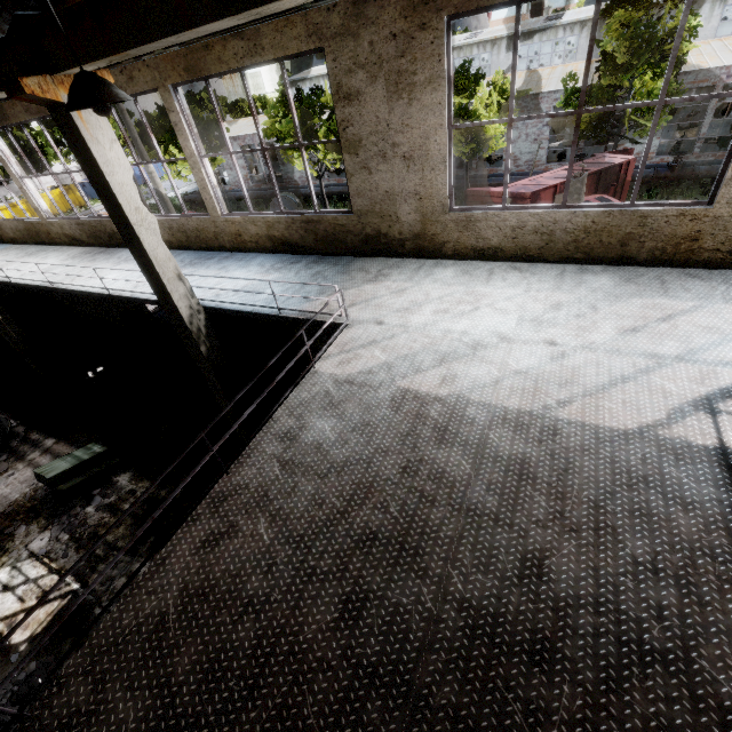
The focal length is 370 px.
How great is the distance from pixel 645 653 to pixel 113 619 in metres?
3.96

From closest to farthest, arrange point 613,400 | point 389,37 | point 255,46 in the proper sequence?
1. point 613,400
2. point 389,37
3. point 255,46

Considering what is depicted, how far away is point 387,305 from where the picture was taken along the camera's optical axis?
6.27m

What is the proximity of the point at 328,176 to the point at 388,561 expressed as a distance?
106 ft

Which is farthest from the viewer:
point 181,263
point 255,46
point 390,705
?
point 181,263

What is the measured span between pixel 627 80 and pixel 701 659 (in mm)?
22821

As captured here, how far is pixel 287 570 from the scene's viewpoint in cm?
312

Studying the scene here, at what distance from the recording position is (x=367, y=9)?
536cm

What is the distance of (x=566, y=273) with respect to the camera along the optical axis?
6.15 metres

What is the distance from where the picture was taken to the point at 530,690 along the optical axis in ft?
7.59

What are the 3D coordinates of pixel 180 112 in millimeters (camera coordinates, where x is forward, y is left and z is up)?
(7770, 3945, 5378)

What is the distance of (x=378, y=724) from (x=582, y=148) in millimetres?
28295

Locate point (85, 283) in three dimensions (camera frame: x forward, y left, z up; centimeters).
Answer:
(967, 742, 219)

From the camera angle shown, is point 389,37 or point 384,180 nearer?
point 389,37

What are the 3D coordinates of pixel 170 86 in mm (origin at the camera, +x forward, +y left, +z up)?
(7516, 4004, 5742)

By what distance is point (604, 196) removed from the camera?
11.9m

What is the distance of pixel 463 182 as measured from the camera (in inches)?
907

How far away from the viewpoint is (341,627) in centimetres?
274

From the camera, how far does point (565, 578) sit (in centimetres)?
275

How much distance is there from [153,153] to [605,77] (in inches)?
1118

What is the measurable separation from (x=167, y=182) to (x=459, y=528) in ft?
199

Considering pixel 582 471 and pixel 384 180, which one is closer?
pixel 582 471
